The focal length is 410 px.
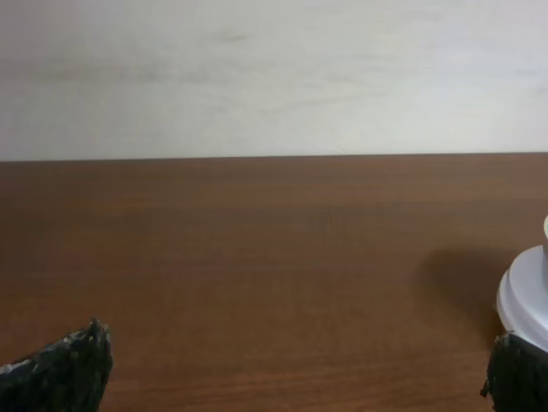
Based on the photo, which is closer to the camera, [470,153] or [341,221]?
[341,221]

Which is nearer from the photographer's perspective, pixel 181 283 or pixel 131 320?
pixel 131 320

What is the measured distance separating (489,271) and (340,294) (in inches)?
5.86

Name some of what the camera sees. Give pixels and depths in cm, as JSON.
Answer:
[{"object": "pale wall", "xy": [306, 58], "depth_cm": 56.0}]

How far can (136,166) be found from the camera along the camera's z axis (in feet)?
1.997

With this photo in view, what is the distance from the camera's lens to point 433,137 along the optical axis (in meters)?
0.609

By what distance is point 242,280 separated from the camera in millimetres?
378

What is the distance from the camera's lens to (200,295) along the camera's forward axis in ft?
1.187

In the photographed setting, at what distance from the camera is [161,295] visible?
36.4 cm

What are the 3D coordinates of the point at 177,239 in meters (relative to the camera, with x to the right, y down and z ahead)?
(-0.101, 0.035, 0.441)

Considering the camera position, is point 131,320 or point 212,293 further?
point 212,293

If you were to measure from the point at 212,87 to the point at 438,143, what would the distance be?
34.8cm

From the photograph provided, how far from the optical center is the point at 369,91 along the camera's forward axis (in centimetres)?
57.9

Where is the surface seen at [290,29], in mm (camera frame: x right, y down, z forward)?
(22, -235, 543)

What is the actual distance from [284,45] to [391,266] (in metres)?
0.337

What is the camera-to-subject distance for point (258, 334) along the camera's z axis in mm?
319

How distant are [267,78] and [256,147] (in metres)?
0.104

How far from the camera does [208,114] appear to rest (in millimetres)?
600
